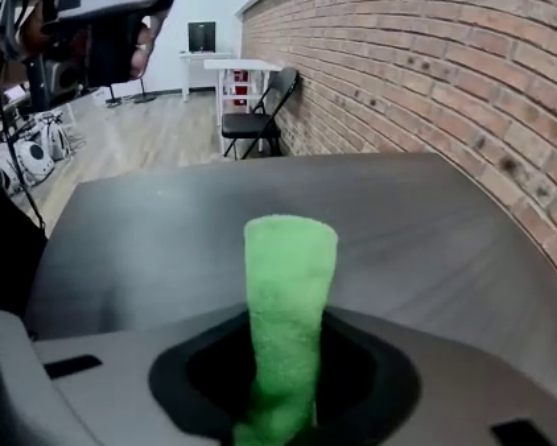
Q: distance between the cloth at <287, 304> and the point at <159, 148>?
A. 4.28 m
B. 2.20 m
B
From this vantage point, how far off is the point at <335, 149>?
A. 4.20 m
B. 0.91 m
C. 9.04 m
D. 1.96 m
B
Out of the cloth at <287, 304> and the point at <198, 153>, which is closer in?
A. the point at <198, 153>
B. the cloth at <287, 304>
B
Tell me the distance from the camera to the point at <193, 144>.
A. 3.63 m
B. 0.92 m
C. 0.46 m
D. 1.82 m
D
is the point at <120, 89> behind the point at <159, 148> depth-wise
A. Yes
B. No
A
